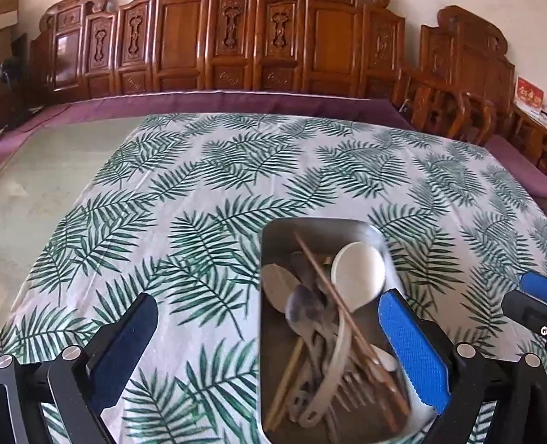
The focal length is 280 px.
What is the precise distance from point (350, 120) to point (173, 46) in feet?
2.87

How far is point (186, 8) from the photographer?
3.077ft

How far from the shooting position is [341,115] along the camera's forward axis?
93.9cm

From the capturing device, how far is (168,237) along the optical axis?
31.1 centimetres

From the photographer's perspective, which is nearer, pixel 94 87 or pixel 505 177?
pixel 505 177

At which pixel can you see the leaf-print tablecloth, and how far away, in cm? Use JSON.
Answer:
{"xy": [197, 198], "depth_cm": 36.8}

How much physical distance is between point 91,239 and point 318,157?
0.38m

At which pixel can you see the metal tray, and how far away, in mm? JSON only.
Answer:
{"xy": [274, 360], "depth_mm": 200}

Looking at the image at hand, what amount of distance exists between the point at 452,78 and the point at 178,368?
1563 millimetres

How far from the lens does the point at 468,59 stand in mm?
984

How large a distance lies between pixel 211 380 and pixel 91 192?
34.0 cm

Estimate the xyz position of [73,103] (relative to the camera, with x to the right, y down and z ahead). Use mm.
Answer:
(-1032, -607, 1056)

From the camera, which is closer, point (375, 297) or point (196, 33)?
point (375, 297)

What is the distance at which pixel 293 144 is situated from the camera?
0.50 metres

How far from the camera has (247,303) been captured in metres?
0.26

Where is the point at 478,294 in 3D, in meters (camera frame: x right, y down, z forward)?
(0.258, 0.092, 0.267)

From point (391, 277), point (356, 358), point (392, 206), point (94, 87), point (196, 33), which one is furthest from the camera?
point (94, 87)

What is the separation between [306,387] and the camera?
19.4 cm

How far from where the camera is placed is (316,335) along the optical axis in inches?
8.64
